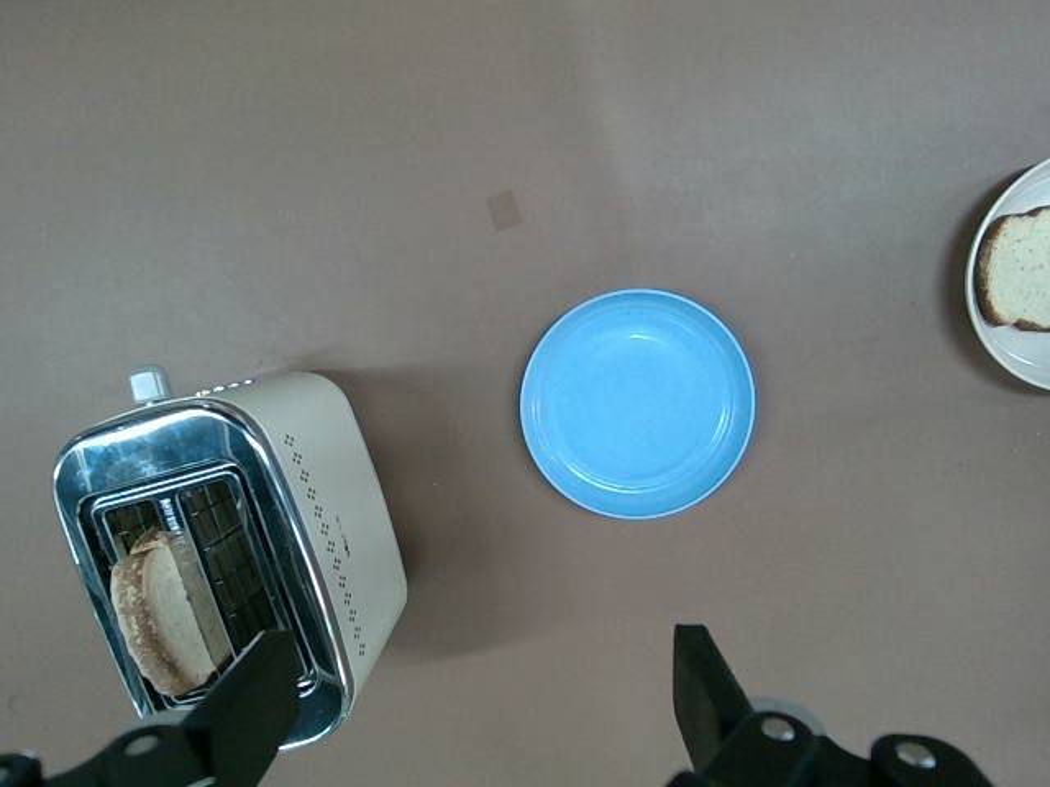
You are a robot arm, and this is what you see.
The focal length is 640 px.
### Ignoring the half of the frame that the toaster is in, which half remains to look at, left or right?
right

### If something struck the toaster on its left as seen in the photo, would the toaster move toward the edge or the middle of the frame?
the middle

